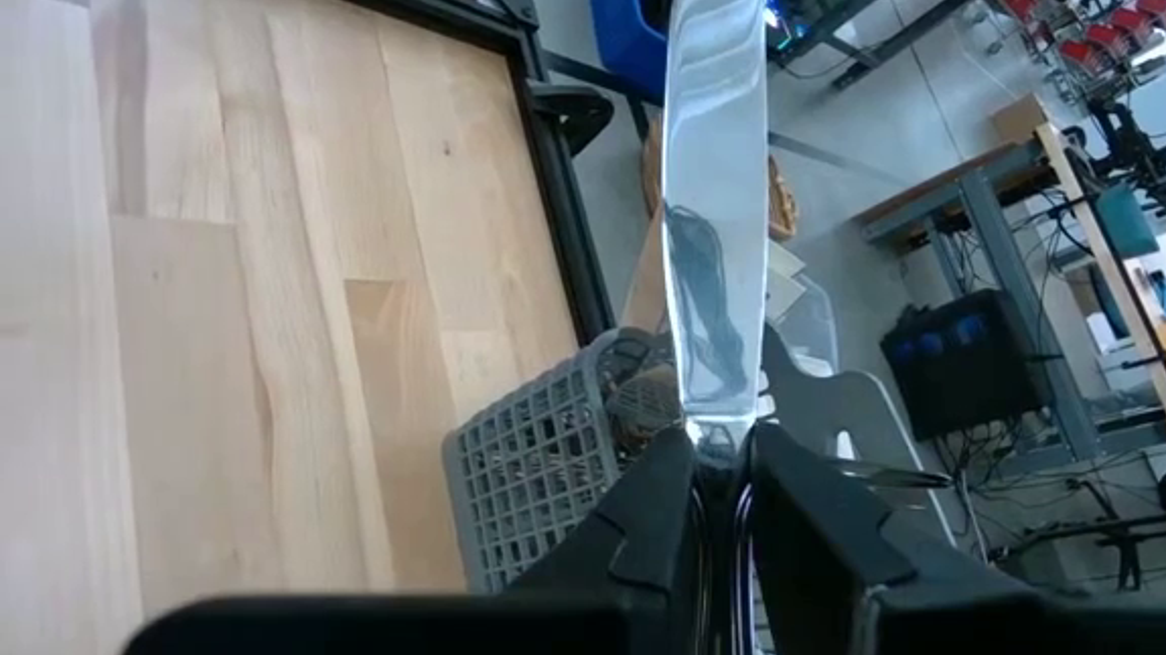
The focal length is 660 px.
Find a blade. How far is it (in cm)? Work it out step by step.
Pixel: (714, 175)
Opposite edges: (664, 228), (767, 228)
Span in the image = 767 - 664 = 103 px
Actual span: about 1.8 cm
Depth = focal length * actual span / span in the image = 660 * 1.8 / 103 = 11.5 cm
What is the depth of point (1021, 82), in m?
4.220
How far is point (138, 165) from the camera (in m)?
0.296
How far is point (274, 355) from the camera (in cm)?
30.6
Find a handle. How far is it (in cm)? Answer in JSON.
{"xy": [714, 414], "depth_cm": 10.4}
